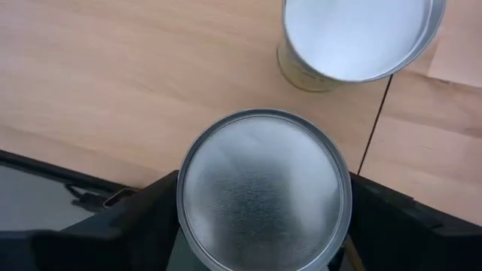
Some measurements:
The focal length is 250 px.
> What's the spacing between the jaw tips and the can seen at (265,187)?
Around 11 mm to the can seen at (265,187).
